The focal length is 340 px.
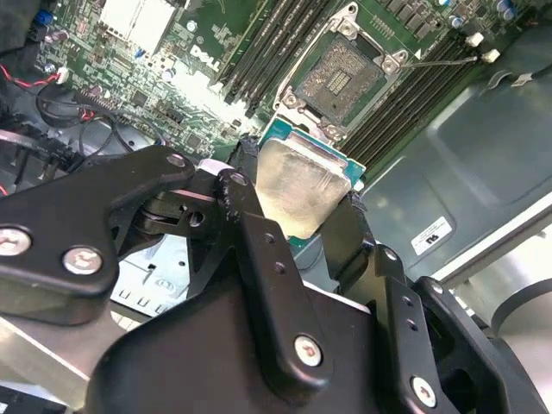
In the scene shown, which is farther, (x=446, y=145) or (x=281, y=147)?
(x=446, y=145)

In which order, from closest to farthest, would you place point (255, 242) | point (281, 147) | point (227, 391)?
point (227, 391)
point (255, 242)
point (281, 147)

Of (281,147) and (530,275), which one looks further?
(530,275)

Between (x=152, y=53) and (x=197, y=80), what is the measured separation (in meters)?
0.040

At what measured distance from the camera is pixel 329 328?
0.260 feet

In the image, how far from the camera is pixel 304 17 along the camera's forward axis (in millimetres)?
261

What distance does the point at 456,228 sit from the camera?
0.226 m

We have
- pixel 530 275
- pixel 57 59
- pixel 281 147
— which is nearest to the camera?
pixel 281 147

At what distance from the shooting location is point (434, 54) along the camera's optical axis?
0.896 feet

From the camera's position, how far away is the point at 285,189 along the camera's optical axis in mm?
146

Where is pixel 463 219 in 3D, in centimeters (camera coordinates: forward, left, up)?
(22.5, -12.5, -0.9)

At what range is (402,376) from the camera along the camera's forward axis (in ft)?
0.220

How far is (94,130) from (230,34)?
0.516 ft

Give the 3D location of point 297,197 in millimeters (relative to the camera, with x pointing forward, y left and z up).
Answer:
(149, -10, 3)

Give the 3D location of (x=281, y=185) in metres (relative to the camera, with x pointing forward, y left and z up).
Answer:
(0.145, -0.003, 0.008)

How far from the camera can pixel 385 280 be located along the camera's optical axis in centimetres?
9.9

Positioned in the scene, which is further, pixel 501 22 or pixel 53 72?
pixel 53 72

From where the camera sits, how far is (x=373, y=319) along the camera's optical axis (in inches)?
3.55

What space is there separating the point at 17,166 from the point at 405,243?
30.0 centimetres

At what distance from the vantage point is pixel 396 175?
31.4 centimetres

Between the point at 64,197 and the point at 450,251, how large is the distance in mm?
219

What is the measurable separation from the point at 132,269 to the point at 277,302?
0.274 metres

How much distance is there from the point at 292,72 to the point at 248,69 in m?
0.036
